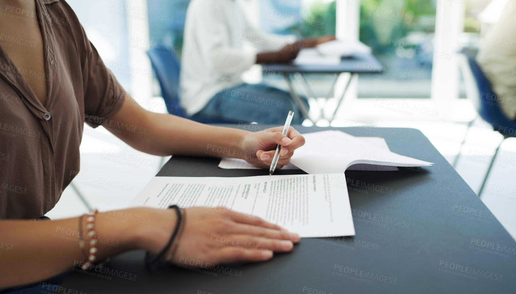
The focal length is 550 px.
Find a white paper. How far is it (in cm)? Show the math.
Pixel: (264, 199)
Opposite edges: (141, 190), (350, 207)
Size in the image = √((350 - 141)² + (207 - 190)²) = 210 px
Actual size ≈ 26.9 cm
Distance = focal length · actual size / size in the image = 550 · 26.9 / 210 = 70.5 cm
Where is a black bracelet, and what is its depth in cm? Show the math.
Pixel: (170, 241)
Opposite edges: (148, 266), (180, 209)
Size in the image = √((180 - 148)² + (266 - 209)²) = 65 px
Actual size ≈ 7.1 cm
Distance = focal length · actual size / size in the image = 550 · 7.1 / 65 = 60.1 cm
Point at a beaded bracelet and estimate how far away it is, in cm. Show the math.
Pixel: (91, 238)
Opposite edges: (88, 268), (93, 209)
Size in the image = √((93 - 88)² + (268 - 209)²) = 59 px
Actual size ≈ 6.5 cm
Distance = focal length · actual size / size in the image = 550 · 6.5 / 59 = 60.6 cm
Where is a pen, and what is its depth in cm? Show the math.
Pixel: (280, 146)
Opposite edges: (269, 176), (291, 110)
Size in the image = √((291 - 269)² + (176 - 110)²) = 70 px
Actual size ≈ 9.9 cm
Distance = focal length · actual size / size in the image = 550 · 9.9 / 70 = 77.8 cm
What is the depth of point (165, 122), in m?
0.912
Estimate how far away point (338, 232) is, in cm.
62.1
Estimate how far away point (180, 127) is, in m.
0.895
